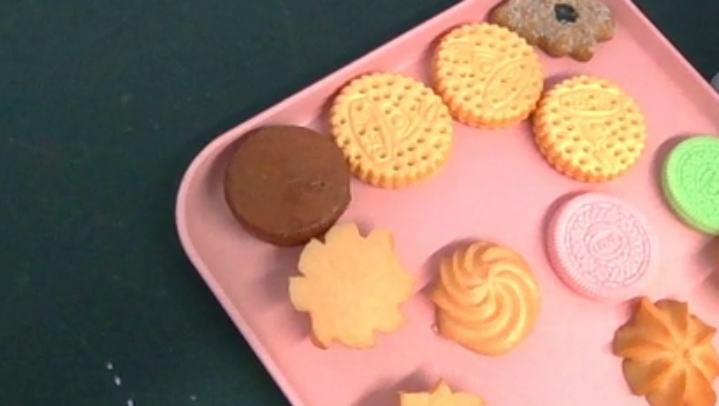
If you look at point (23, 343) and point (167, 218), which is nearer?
point (23, 343)

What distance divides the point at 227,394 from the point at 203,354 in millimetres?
16

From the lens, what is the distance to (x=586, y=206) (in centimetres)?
29.5

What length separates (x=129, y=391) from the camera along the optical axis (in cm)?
26.2

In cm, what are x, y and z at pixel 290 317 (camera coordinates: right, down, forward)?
(-2.3, 3.9, 27.1)

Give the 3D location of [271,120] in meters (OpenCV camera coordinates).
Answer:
(-0.032, -0.031, 0.291)

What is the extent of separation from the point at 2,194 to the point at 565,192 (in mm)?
207

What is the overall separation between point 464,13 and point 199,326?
16.5cm

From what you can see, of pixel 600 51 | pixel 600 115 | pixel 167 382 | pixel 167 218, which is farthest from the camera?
pixel 600 51

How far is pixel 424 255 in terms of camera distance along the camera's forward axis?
286 millimetres

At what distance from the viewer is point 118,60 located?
306 mm

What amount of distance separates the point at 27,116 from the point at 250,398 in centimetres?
13.2

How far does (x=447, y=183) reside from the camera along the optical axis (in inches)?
11.71

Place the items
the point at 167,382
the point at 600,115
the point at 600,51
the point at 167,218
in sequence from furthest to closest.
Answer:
the point at 600,51 → the point at 600,115 → the point at 167,218 → the point at 167,382

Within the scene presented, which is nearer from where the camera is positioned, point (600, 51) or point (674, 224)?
point (674, 224)

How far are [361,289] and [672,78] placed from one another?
0.566 ft

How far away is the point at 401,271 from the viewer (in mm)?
270

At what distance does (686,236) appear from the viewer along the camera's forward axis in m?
0.301

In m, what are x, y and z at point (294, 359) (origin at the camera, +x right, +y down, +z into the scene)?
(-0.021, 0.053, 0.267)

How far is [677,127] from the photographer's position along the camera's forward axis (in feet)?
1.044

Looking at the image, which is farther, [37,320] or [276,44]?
[276,44]

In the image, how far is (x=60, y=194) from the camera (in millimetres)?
283

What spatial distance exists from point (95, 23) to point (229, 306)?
0.431 ft
